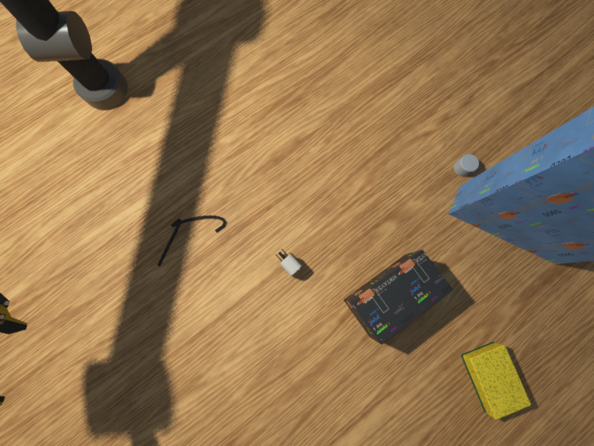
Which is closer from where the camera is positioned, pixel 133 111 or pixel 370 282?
pixel 370 282

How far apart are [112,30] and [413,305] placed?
71.0cm

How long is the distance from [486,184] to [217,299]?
44.0 cm

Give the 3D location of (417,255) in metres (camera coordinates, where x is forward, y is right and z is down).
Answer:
(0.503, 0.174, 0.047)

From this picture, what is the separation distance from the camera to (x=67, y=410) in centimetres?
53.2

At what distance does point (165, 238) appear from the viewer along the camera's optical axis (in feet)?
1.903

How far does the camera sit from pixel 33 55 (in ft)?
1.585

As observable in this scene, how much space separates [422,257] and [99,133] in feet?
1.888

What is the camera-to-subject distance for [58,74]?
0.630 metres

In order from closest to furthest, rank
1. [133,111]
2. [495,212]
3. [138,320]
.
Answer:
[495,212], [138,320], [133,111]

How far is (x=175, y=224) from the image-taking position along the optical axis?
1.902 ft

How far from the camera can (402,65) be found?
0.643m

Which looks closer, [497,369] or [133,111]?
[497,369]

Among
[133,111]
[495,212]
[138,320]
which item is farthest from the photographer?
[133,111]

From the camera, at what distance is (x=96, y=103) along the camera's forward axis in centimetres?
59.6

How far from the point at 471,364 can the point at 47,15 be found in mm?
756

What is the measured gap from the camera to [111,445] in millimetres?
524

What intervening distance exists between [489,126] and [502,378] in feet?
1.373

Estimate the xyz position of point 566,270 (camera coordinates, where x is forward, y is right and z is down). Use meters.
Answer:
(0.581, 0.449, 0.078)

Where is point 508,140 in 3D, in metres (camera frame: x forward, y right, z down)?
(0.620, 0.376, -0.146)

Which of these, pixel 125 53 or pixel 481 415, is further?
pixel 125 53

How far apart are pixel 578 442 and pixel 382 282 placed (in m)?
0.401

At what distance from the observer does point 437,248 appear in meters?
0.584
